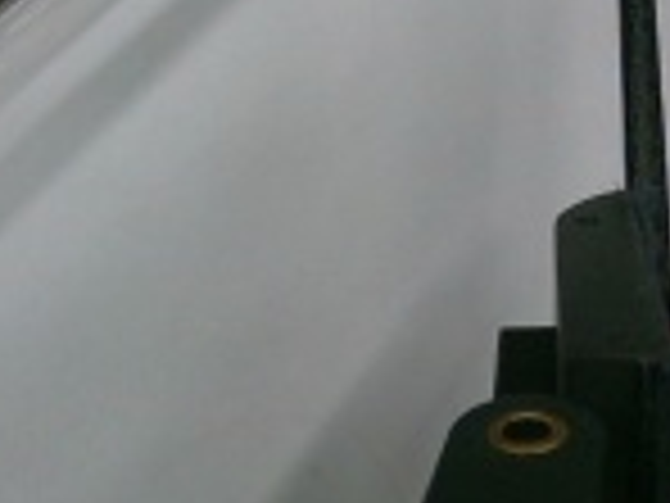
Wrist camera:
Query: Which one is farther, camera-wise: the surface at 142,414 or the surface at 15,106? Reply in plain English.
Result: Of the two, the surface at 142,414 and the surface at 15,106, the farther is the surface at 15,106.
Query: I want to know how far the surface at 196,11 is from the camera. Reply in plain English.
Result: In this image, the depth of the surface at 196,11 is roughly 189 millimeters.
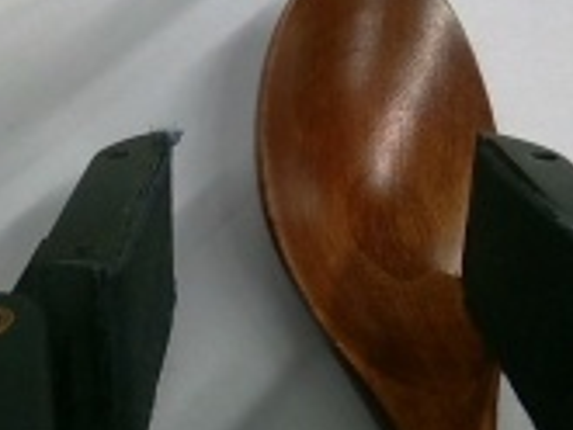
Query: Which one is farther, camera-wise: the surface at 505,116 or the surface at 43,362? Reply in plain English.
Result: Of the two, the surface at 505,116 and the surface at 43,362, the farther is the surface at 505,116.
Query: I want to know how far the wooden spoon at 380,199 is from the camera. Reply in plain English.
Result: In this image, the depth of the wooden spoon at 380,199 is roughly 100 millimeters.
